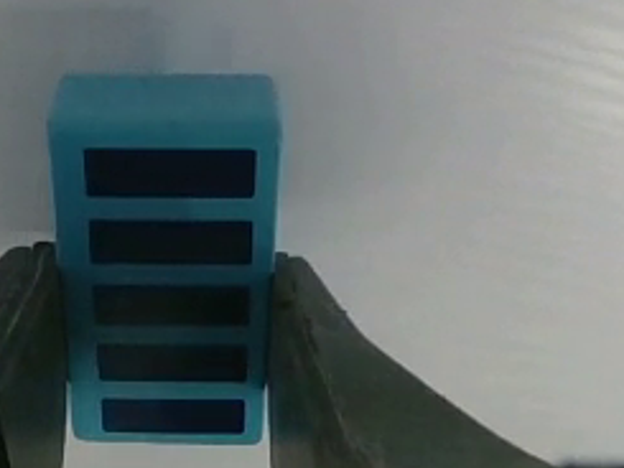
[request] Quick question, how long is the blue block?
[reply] 2.0 inches
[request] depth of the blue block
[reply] 5.0 inches
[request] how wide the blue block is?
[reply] 1.1 inches
